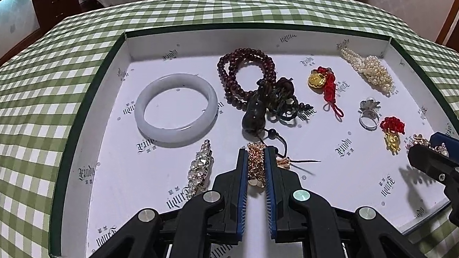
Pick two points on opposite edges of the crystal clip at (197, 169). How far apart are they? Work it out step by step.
Physical span ≈ 1.4 cm
Edges: (189, 167), (211, 173)
Span in pixels = √((211 - 189)² + (173 - 167)²) = 23 px
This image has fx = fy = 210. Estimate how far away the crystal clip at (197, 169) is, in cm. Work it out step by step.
Depth = focal length × physical span / span in pixels = 210 × 1.4 / 23 = 12.8 cm
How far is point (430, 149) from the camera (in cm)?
11.3
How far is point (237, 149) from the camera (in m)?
0.147
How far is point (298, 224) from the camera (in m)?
0.065
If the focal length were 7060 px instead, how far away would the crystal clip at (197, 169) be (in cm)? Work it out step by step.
Depth = focal length × physical span / span in pixels = 7060 × 1.4 / 23 = 429.7 cm
